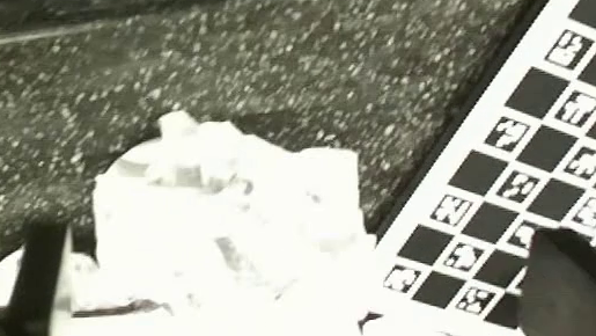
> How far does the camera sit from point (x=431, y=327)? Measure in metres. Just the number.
0.43
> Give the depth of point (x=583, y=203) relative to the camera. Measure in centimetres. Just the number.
39
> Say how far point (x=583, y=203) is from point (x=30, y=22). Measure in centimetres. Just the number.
25
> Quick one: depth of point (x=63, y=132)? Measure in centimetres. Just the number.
33
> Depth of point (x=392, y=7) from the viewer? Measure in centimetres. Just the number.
33
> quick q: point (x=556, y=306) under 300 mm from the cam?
Yes.
